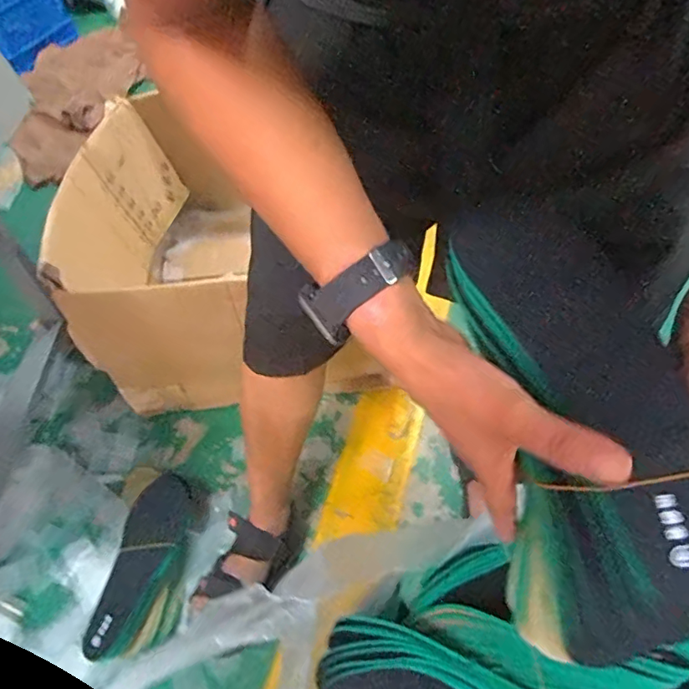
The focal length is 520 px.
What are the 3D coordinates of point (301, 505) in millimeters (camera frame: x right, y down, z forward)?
(-72, 269, 873)

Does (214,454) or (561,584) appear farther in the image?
(214,454)

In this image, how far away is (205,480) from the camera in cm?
89.4

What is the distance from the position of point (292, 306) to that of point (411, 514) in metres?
0.475

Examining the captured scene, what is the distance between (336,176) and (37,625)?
0.822m

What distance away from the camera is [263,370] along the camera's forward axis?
609 mm

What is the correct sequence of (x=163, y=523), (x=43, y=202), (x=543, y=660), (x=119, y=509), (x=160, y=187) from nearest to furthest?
(x=543, y=660) < (x=163, y=523) < (x=119, y=509) < (x=160, y=187) < (x=43, y=202)

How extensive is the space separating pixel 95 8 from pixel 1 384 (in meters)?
1.849

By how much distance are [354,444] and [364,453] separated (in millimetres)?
24

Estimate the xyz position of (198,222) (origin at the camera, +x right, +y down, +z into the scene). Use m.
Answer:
(-0.363, -0.303, 1.297)

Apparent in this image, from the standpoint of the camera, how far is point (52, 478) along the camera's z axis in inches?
36.18

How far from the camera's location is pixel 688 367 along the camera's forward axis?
287mm

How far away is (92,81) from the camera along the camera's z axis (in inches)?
70.92

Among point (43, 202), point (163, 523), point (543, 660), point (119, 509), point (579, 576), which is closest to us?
point (579, 576)

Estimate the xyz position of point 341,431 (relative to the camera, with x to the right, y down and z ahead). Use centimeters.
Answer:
(-0.5, 16.0, 95.8)

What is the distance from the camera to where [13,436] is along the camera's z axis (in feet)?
3.011

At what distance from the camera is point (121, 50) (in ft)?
6.152

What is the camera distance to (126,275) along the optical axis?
1.121 metres

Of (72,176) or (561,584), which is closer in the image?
(561,584)

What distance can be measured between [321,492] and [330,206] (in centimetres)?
68.2

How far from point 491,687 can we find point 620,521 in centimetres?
27.4

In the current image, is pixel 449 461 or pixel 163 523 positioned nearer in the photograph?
pixel 163 523

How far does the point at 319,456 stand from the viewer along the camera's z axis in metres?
0.925
